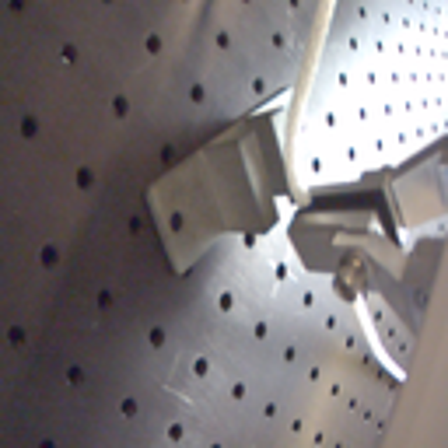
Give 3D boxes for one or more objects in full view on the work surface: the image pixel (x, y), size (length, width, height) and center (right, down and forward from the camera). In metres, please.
- gray metal bracket: [232, 180]; [0.053, 0.030, 0.029]; [0.001, -0.010, 0.147] m

